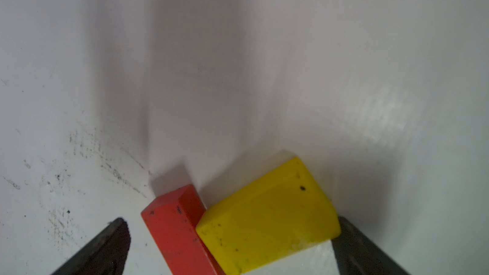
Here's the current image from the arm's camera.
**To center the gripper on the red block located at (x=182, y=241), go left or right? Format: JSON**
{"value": "left"}

